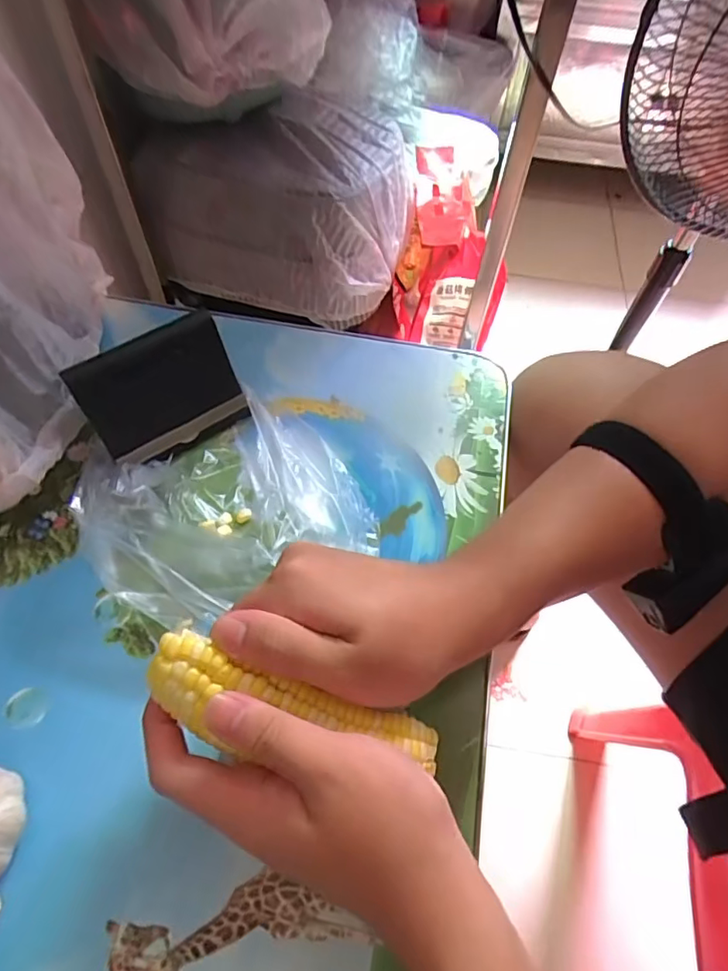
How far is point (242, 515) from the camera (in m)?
0.313
